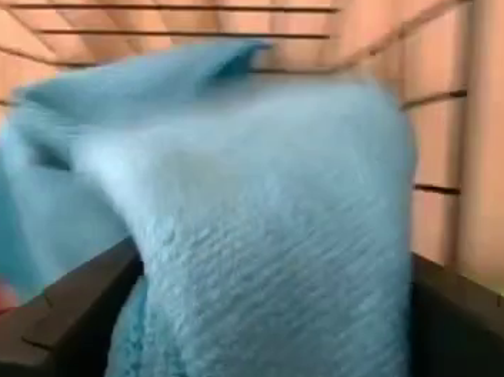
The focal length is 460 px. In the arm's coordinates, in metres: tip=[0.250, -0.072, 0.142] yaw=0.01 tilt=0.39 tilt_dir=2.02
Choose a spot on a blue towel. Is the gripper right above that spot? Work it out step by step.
Blue towel: pixel (236, 252)
Going straight down, the gripper lands at: (262, 260)
Error right in the picture ≈ -0.001 m
Error up in the picture ≈ 0.007 m
Picture right, in the arm's axes = (cos(yaw), sin(yaw)) = (cos(0.01), sin(0.01)) = (1.000, 0.010)
Picture up, in the arm's axes = (-sin(yaw), cos(yaw)) = (-0.010, 1.000)
Move = error right × picture right + error up × picture up = -0.001 × (1.000, 0.010) + 0.007 × (-0.010, 1.000) = (-0.001, 0.007) m
Target = tip + move = (0.250, -0.072) + (-0.001, 0.007) = (0.249, -0.065) m
Distance to move = √((-0.001)² + 0.007²) = 0.007 m
Lined up (within 0.02 m)? 0.007 < 0.02, so yes
